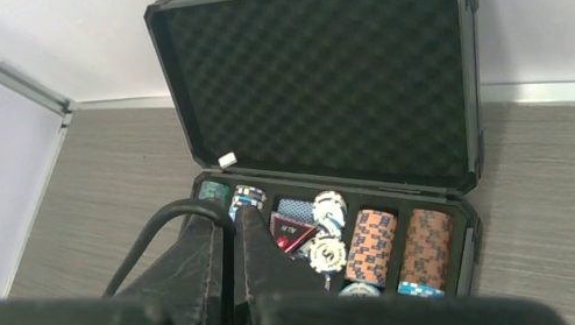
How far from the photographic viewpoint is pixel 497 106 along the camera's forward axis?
0.550m

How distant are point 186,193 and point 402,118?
344mm

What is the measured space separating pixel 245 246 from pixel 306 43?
408mm

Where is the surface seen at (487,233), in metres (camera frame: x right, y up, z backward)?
(0.193, -0.069, -0.511)

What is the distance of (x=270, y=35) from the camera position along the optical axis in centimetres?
50.2

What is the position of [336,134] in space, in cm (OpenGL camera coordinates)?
(5.0, 2.9, -53.1)

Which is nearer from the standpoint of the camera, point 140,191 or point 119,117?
point 140,191

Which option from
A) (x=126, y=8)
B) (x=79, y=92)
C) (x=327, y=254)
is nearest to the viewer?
(x=327, y=254)

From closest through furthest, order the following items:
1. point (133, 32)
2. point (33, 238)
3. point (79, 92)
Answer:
point (133, 32)
point (33, 238)
point (79, 92)

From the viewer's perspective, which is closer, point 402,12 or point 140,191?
point 402,12

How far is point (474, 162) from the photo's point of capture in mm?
458

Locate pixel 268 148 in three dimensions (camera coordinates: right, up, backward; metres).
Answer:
(-0.024, 0.016, -0.586)

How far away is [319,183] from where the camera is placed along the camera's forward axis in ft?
1.819

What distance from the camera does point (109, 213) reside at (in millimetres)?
764

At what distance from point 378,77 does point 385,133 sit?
0.058 metres

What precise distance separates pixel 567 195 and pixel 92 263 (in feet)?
2.042

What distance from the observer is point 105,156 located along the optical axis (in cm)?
81.7

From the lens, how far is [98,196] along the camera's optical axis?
788mm

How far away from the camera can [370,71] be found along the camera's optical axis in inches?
18.69

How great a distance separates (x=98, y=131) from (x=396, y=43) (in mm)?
585

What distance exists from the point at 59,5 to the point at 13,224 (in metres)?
0.482

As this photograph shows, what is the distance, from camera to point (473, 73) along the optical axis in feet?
1.404
